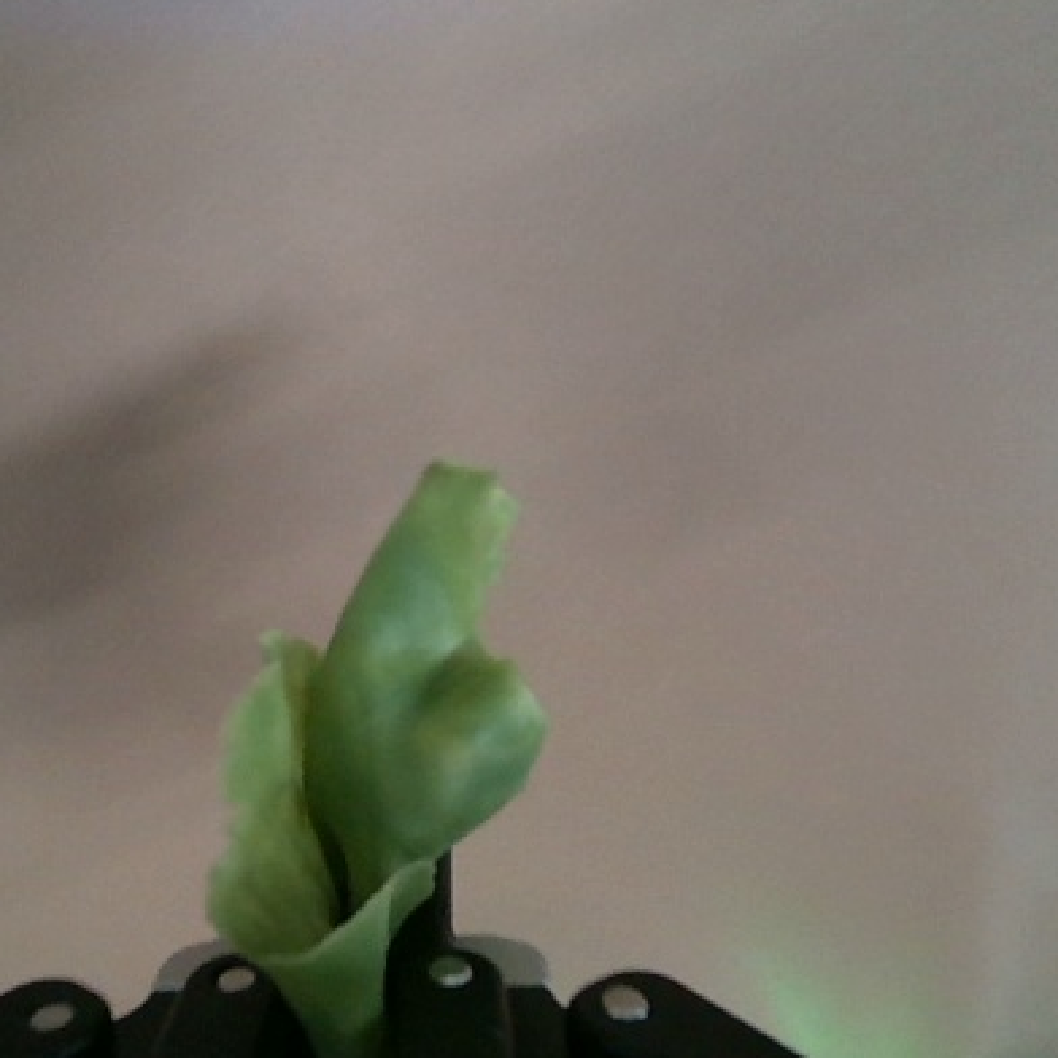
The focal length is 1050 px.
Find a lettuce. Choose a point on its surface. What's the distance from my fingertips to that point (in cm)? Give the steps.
Where the fingertips would meet: at (369, 884), depth ≈ 16.4 cm
Lettuce: at (373, 748), depth ≈ 13.5 cm
Forward = object depth - fingertip depth = 13.5 - 16.4 = -2.9 cm
Right of the fingertips ≈ 0.2 cm
Down from the fingertips ≈ -2.8 cm
Straight-line distance = √(forward² + right² + down²) = √((-2.9)² + 0.2² + (-2.8)²) = 4.0 cm
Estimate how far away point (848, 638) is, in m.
0.338
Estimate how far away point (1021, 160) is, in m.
0.256
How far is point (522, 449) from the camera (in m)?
0.261
